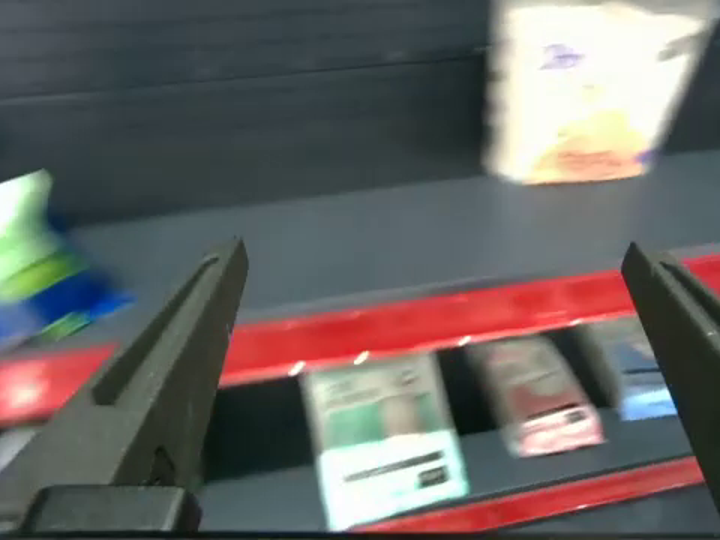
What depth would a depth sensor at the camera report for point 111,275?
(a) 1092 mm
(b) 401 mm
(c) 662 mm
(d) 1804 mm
(b)
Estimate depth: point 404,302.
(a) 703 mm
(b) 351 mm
(b)
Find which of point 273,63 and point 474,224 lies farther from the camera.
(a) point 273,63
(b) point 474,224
(a)
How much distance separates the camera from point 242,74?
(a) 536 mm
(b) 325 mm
(a)
